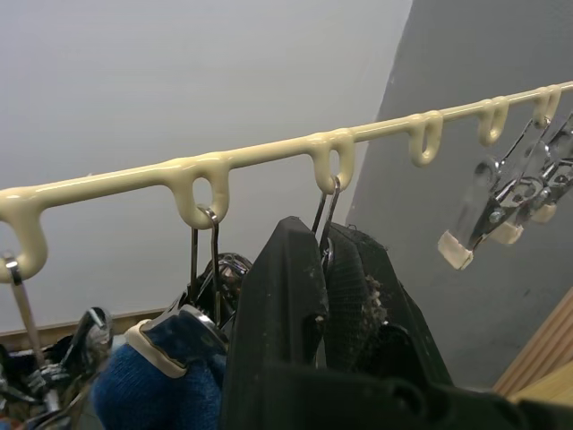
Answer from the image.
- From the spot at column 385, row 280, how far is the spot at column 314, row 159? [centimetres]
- Roughly 5.6 centimetres.
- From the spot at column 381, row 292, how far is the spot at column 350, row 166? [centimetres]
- Roughly 6.5 centimetres.
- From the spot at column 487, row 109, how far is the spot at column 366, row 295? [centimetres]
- Roughly 12.4 centimetres.
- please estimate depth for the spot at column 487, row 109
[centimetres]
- Roughly 15.0 centimetres.
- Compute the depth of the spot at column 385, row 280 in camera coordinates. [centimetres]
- Roughly 7.3 centimetres.
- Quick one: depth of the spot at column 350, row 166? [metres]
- Roughly 0.125 metres.
